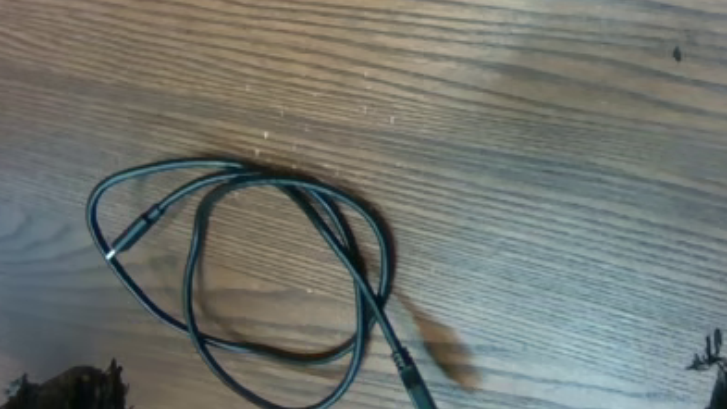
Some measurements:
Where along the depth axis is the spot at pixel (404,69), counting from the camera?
approximately 0.239 m
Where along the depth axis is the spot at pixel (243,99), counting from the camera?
approximately 0.280 m
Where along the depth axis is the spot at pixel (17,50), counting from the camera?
approximately 0.335 m
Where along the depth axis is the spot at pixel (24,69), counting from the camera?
approximately 0.336 m
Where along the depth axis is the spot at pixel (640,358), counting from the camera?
approximately 0.238 m
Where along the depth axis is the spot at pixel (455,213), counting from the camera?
approximately 0.252 m
